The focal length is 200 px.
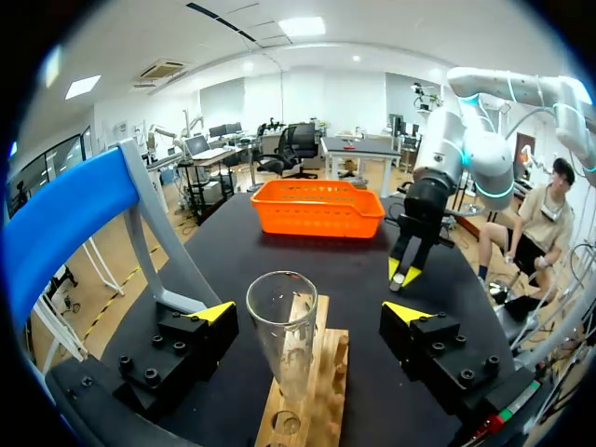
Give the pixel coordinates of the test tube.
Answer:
(282, 331)

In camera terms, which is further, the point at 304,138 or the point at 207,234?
the point at 304,138

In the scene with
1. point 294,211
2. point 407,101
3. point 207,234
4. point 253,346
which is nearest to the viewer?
point 253,346

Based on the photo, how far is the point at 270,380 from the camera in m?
0.19

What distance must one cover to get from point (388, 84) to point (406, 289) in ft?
17.82

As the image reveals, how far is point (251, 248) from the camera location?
41.9cm

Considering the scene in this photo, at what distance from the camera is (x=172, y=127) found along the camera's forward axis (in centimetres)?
388.7

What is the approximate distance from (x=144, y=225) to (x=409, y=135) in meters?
5.66

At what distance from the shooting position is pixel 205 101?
440.3cm

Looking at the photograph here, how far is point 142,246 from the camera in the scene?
0.692 feet

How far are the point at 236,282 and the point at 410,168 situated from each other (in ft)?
15.45

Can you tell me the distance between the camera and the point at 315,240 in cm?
43.8

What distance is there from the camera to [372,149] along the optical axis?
1.67m

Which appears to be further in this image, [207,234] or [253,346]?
[207,234]

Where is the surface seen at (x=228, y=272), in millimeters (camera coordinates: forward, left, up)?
(354, 151, -76)

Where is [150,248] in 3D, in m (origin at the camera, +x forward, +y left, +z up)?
(1.682, 1.739, -0.169)

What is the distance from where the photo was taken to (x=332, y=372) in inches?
7.29

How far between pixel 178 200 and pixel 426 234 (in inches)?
136.83
